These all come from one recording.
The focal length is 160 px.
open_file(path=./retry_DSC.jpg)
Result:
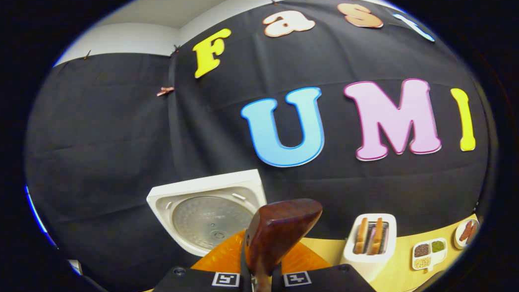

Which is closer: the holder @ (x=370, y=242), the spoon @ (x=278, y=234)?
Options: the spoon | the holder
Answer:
the spoon
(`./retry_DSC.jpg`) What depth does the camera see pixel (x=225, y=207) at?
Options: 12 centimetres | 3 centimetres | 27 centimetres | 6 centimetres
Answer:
27 centimetres
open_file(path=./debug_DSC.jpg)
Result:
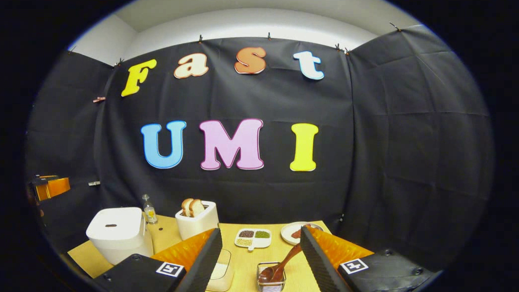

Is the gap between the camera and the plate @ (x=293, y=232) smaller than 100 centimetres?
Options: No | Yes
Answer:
Yes
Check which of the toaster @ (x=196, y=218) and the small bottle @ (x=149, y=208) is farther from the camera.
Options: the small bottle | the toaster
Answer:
the small bottle
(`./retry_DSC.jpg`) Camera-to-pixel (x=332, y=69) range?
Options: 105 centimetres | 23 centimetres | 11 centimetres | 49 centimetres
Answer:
49 centimetres
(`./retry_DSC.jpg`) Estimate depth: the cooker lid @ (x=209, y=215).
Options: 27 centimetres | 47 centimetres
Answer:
27 centimetres
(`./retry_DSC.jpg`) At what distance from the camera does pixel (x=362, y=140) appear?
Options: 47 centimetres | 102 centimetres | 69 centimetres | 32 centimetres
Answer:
47 centimetres
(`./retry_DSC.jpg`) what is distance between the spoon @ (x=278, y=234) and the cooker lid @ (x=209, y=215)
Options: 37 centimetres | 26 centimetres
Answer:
26 centimetres
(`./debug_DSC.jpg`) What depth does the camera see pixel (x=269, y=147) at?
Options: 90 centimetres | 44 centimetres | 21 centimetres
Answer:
90 centimetres
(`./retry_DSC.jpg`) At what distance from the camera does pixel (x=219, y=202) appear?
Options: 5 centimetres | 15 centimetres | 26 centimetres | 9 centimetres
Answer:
26 centimetres
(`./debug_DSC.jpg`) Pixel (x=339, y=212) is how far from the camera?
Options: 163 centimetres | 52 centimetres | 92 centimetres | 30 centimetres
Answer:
92 centimetres
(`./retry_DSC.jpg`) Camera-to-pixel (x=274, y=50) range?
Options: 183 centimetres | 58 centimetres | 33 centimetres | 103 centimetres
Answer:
58 centimetres
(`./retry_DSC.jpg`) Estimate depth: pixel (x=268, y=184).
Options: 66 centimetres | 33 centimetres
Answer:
66 centimetres
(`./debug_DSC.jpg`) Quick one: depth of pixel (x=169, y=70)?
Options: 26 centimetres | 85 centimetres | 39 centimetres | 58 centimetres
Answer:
85 centimetres
